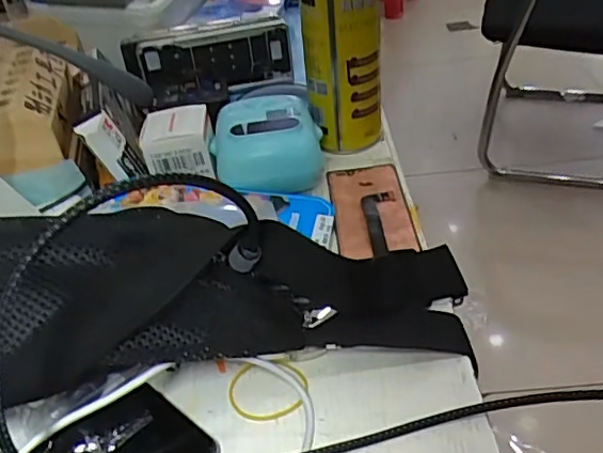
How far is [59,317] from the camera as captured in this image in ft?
0.959

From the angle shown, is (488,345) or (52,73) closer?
(52,73)

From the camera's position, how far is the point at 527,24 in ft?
5.266

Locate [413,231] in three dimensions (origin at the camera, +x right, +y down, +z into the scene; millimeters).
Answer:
(83, 4, 458)

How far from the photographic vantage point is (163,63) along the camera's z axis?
2.102ft

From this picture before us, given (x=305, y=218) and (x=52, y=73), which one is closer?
(x=305, y=218)

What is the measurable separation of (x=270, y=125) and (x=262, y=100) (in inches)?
2.72

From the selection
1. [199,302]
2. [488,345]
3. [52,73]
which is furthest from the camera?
[488,345]

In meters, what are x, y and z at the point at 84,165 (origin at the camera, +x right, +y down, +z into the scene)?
(-0.187, -0.053, 0.529)

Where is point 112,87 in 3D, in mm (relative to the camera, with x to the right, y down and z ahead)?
(-170, -125, 552)

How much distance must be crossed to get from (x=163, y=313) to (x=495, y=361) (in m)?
1.172

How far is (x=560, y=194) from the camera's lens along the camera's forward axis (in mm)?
1897

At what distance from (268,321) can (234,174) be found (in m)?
0.184

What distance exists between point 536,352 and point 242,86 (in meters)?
1.014

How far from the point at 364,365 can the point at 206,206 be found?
7.20 inches

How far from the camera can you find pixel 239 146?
0.484 metres

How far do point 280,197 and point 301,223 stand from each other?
31 millimetres

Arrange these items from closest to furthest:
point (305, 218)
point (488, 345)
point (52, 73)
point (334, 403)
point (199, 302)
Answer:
point (199, 302), point (334, 403), point (305, 218), point (52, 73), point (488, 345)

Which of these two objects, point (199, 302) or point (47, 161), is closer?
point (199, 302)

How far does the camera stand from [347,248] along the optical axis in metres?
0.451

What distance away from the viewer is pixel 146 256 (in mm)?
310

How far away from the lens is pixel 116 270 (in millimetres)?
299

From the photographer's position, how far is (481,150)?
1.763m
